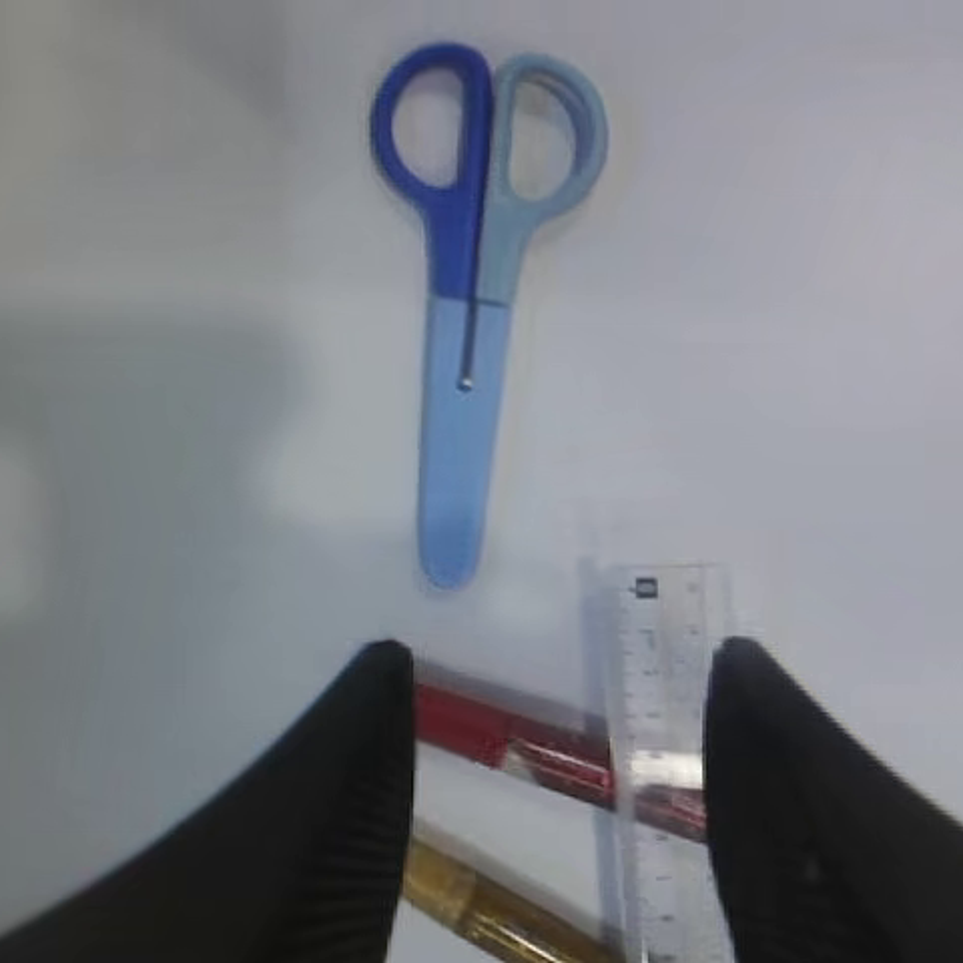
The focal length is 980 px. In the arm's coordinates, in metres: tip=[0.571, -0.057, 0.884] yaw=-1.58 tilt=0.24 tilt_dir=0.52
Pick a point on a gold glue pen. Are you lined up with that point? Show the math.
Gold glue pen: at (470, 903)
Spot straight below the gripper: (612, 501)
Error right in the image ~ -0.032 m
Error up in the image ~ -0.098 m
Image right, in the arm's axes = (cos(yaw), sin(yaw)) = (cos(-1.58), sin(-1.58)) = (-0.009, -1.000)
Image up, in the arm's axes = (-sin(yaw), cos(yaw)) = (1.000, -0.009)
Move = error right * image right + error up * image up = -0.032 * (-0.009, -1.000) + (-0.098) * (1.000, -0.009) = (-0.098, 0.033) m
New position = tip + move = (0.571, -0.057) + (-0.098, 0.033) = (0.473, -0.024) m
Distance to move = sqrt((-0.098)**2 + 0.033**2) = 0.103 m
Lined up (within 0.02 m)? 0.103 >= 0.02, so no
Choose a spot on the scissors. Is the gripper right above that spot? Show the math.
Scissors: at (480, 225)
Spot straight below the gripper: (612, 501)
Error right in the image ~ -0.031 m
Error up in the image ~ 0.065 m
Image right, in the arm's axes = (cos(yaw), sin(yaw)) = (cos(-1.58), sin(-1.58)) = (-0.009, -1.000)
Image up, in the arm's axes = (-sin(yaw), cos(yaw)) = (1.000, -0.009)
Move = error right * image right + error up * image up = -0.031 * (-0.009, -1.000) + 0.065 * (1.000, -0.009) = (0.065, 0.030) m
New position = tip + move = (0.571, -0.057) + (0.065, 0.030) = (0.636, -0.027) m
Distance to move = sqrt(0.065**2 + 0.030**2) = 0.072 m
Lined up (within 0.02 m)? 0.072 >= 0.02, so no
